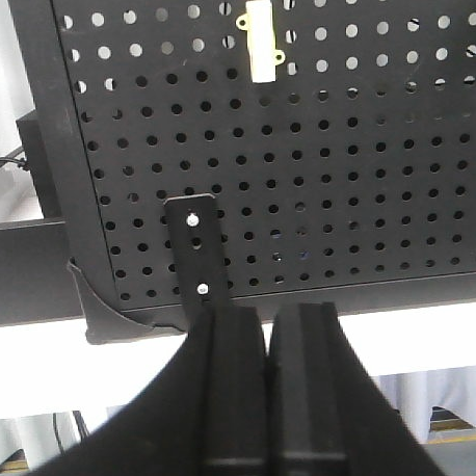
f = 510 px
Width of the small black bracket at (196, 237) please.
About 3.0 cm.
